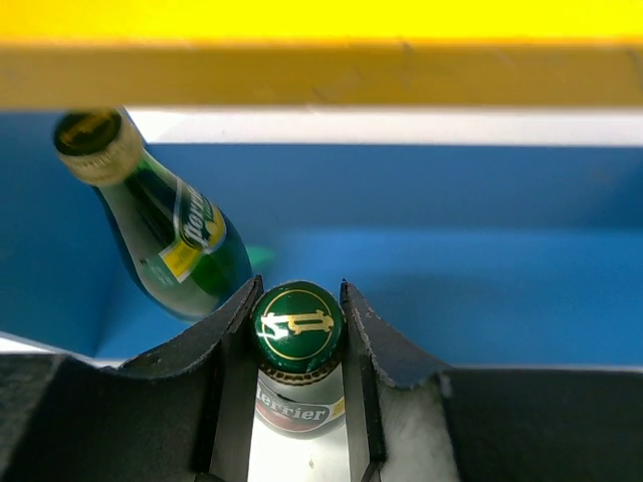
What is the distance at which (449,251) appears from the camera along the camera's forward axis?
0.32m

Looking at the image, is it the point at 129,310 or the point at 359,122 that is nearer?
the point at 129,310

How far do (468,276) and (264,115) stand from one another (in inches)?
9.69

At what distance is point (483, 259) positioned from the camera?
321mm

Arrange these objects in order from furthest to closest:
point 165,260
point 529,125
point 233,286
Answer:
1. point 529,125
2. point 233,286
3. point 165,260

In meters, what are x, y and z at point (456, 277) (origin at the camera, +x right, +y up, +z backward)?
(0.110, -0.027, -0.315)

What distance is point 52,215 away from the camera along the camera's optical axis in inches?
9.55

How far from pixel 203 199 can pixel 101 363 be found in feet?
0.56

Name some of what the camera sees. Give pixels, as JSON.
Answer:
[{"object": "held green bottle", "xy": [296, 327]}]

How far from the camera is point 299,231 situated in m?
0.33

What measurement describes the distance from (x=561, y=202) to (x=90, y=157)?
0.36m

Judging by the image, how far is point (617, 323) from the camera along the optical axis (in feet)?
0.98

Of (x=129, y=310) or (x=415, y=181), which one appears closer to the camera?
(x=129, y=310)

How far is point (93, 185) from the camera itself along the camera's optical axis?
0.490 ft

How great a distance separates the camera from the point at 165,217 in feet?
0.60

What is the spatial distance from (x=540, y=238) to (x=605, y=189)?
0.09 m

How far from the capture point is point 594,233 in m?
0.33

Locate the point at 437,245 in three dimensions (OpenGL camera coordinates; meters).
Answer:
(0.098, -0.002, -0.327)
